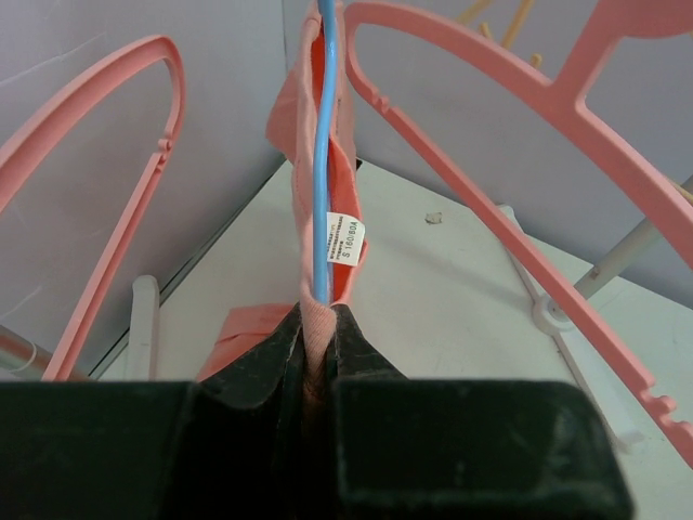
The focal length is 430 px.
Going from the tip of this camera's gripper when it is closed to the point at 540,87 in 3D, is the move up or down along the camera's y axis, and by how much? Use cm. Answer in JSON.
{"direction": "up", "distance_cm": 10.7}

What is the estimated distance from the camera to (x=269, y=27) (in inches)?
22.51

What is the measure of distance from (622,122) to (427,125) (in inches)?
9.71

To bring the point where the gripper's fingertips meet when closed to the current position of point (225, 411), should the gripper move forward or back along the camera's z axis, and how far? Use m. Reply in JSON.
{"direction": "back", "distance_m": 0.106}

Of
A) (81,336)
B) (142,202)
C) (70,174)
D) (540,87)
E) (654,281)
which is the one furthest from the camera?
(654,281)

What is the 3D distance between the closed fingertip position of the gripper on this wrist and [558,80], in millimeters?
166

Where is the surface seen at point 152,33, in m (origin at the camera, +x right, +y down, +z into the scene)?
(-0.183, -0.227, 0.413)

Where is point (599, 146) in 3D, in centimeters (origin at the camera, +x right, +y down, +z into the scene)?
(12.5, -5.6, 20.2)

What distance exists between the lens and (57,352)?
0.234m

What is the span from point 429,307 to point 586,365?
214 millimetres

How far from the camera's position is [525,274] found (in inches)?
24.48

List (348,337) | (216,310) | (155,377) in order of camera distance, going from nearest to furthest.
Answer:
(348,337) < (155,377) < (216,310)

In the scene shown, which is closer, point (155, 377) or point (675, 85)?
point (675, 85)

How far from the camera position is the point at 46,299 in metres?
0.445

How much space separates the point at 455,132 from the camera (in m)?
0.615

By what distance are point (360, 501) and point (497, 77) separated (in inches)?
9.94

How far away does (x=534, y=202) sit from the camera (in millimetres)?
642

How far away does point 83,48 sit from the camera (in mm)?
360

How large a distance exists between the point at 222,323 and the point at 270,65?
14.85 inches

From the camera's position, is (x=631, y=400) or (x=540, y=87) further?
(x=631, y=400)

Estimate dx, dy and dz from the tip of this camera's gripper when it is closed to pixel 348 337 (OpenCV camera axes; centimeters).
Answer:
(0.8, 0.2, -4.2)

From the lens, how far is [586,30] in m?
0.187

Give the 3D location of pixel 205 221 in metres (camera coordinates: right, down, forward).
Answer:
(-0.205, -0.065, 0.654)

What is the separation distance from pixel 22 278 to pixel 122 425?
0.473 meters

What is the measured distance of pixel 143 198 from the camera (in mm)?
299

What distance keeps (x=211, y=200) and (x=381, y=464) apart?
2.151 feet

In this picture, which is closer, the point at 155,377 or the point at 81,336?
the point at 81,336
